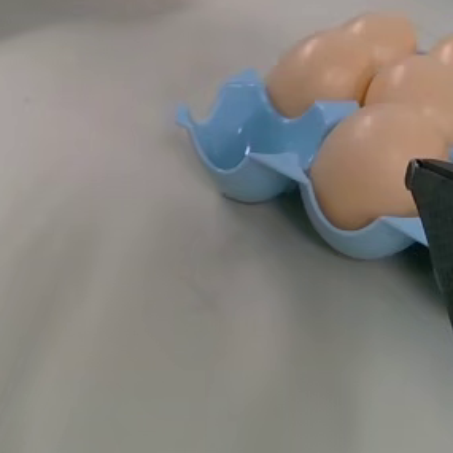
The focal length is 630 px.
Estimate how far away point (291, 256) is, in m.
0.227
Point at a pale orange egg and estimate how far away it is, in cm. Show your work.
Pixel: (328, 69)
Edge pixels: (265, 85), (370, 58)
Apparent span = √((370 - 265)² + (85 - 58)²) = 108 px
Real span ≈ 4.5 cm
Depth = focal length · real span / apparent span = 630 · 4.5 / 108 = 26.2 cm
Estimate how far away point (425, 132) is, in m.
0.205
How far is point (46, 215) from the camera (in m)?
0.233
